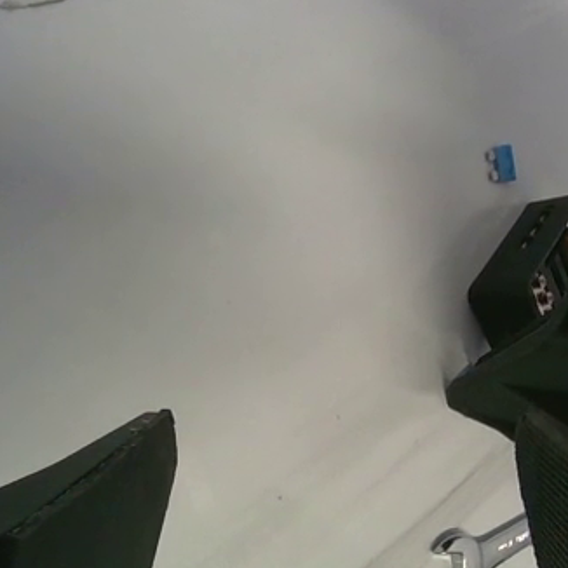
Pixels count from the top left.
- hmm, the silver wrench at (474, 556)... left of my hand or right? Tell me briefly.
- With respect to the fingers, the silver wrench at (474, 556) is located on the right.
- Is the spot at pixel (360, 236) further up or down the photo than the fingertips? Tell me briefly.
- The spot at pixel (360, 236) is further up in the photo.
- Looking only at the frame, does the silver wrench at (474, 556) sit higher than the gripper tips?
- No.
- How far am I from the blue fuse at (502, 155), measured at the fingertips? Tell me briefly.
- From the end effector fingertips to the blue fuse at (502, 155) it is 24cm.
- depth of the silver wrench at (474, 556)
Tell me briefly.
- Relative to the camera, the silver wrench at (474, 556) sits at a depth of 32cm.
